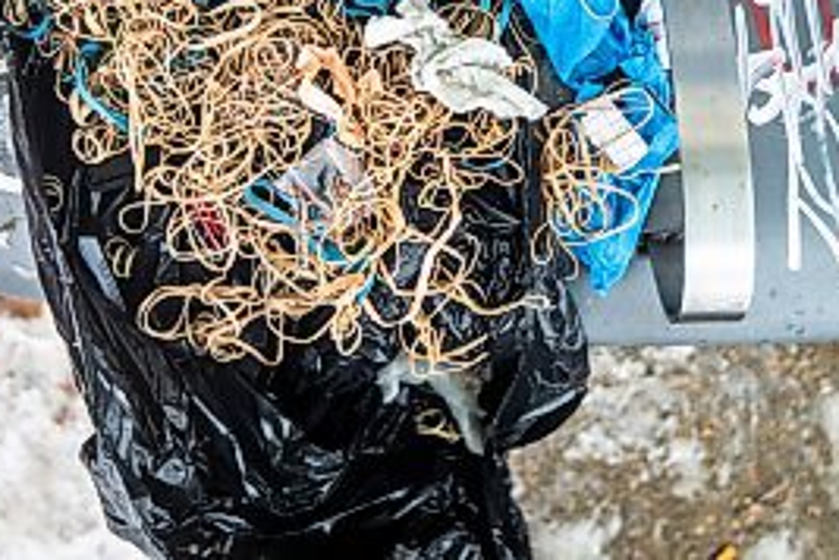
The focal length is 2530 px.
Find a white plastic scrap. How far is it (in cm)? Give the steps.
Location: (454, 61)
Edges: (388, 17), (538, 117)
Apparent size = sqrt((538 - 388)^2 + (117 - 17)^2) = 180 px
Actual size: about 9.6 cm
Depth = focal length * actual size / apparent size = 2530 * 9.6 / 180 = 134.9 cm
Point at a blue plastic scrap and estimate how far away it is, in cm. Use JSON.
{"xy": [586, 45], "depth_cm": 134.8}
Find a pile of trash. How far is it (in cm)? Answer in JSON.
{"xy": [369, 1], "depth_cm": 140.7}
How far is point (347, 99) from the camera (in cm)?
138.3
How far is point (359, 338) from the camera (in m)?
1.384
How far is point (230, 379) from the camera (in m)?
1.376
